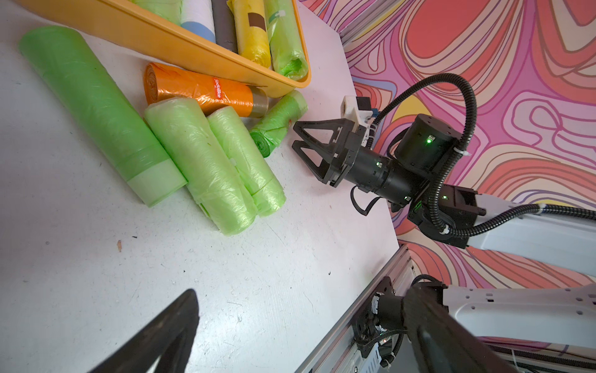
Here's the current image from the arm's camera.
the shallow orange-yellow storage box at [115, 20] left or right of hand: left
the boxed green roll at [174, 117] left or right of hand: left
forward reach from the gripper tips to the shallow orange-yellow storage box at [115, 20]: 16.4 centimeters
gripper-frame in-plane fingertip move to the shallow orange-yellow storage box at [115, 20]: left: 16.3 centimeters and up: 12.6 centimeters
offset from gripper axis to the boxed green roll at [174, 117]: left: 11.9 centimeters and up: 5.1 centimeters
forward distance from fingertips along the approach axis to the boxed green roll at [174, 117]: 14.3 centimeters
